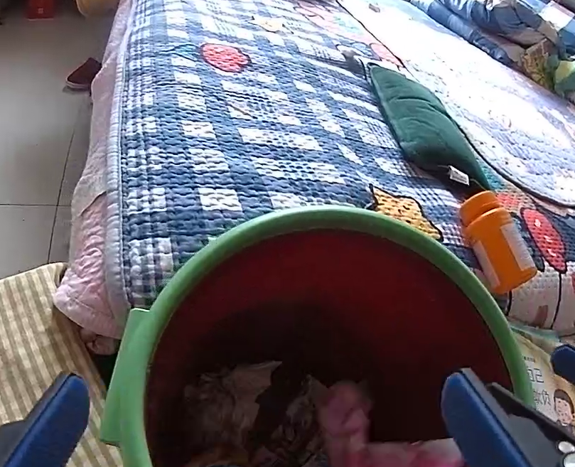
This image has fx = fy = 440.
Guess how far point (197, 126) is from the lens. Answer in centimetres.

roughly 44.8 centimetres

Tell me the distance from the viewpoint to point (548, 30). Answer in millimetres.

roughly 1493 millimetres

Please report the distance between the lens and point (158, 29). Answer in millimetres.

roughly 635 millimetres

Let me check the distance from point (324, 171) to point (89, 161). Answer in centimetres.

roughly 26.0 centimetres

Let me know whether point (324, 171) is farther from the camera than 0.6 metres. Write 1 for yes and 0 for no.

0

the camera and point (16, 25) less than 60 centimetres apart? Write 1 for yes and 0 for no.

0

